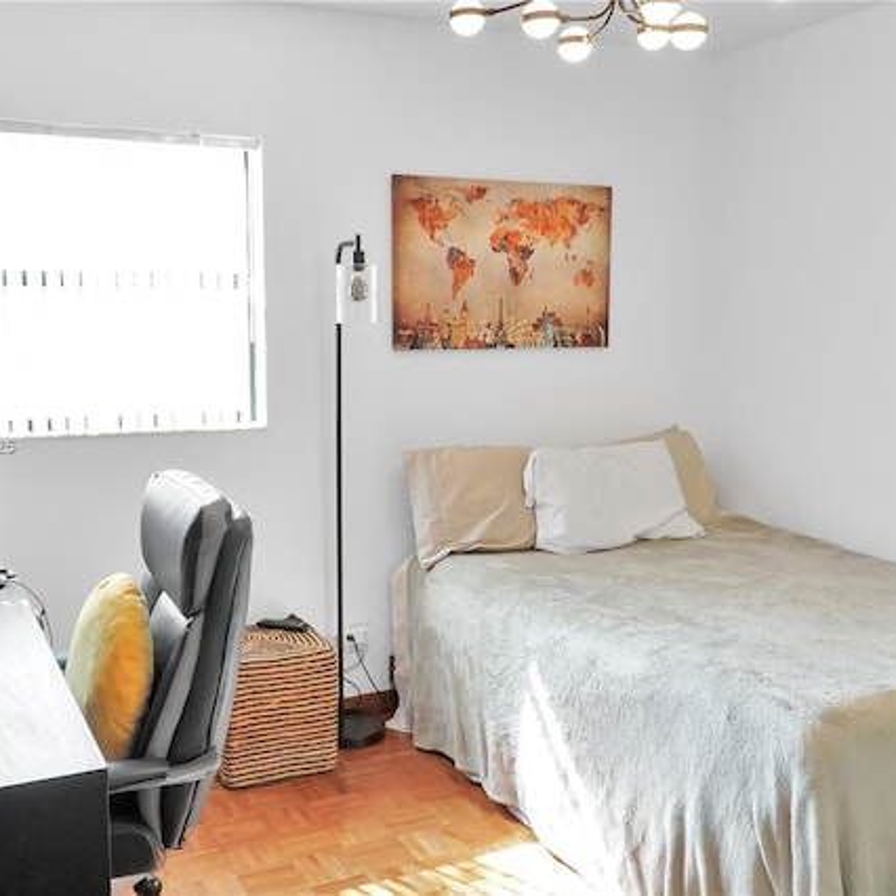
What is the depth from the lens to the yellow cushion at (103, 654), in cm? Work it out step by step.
Edge pixels: (131, 575), (99, 749)
True span across the line of sight ≈ 33.1 cm
Span in pixels = √((131 - 99)² + (749 - 575)²) = 177 px
Focal length ≈ 1030 px
Depth = focal length · true span / span in pixels = 1030 · 33.1 / 177 = 192.6 cm
